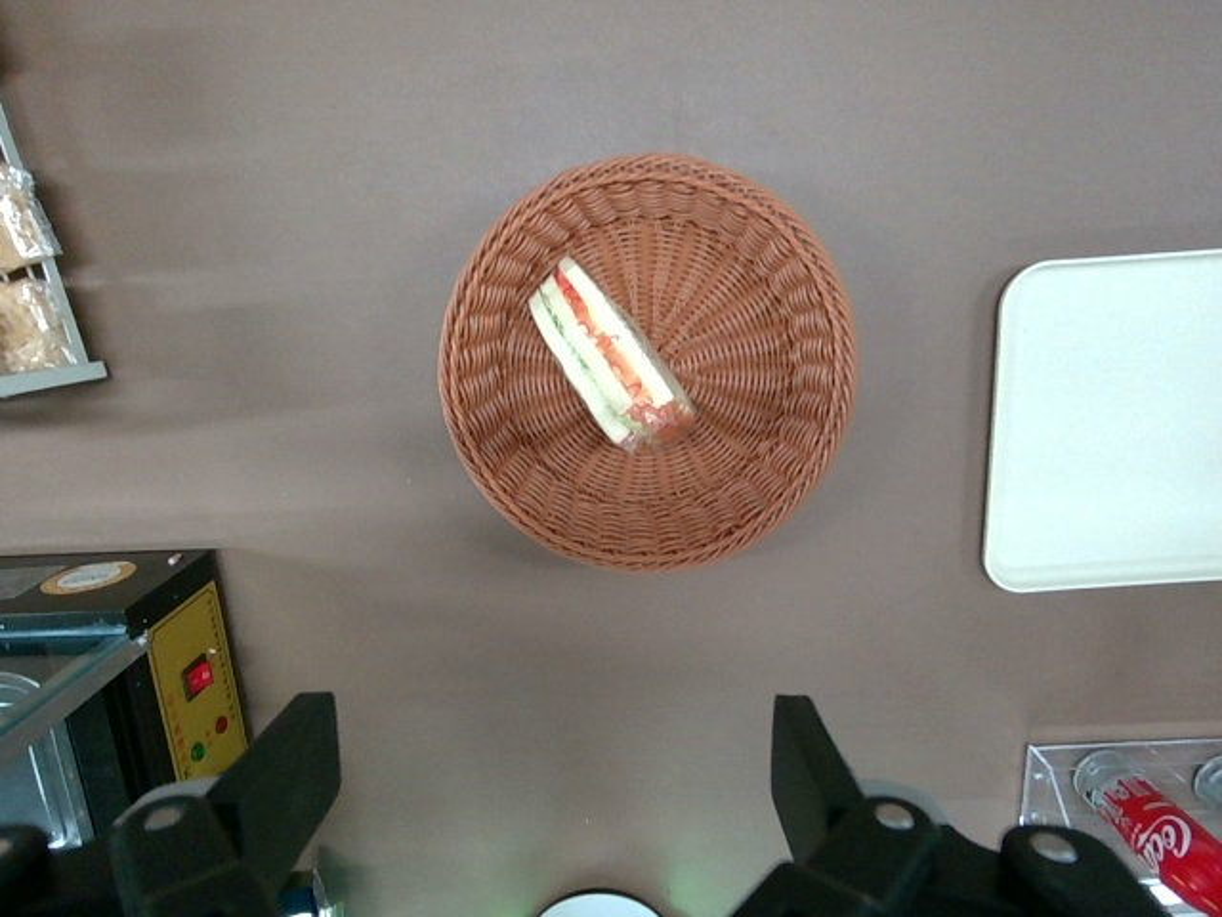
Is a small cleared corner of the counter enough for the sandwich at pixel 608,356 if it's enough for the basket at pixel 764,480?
yes

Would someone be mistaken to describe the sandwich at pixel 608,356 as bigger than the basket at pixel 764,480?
yes

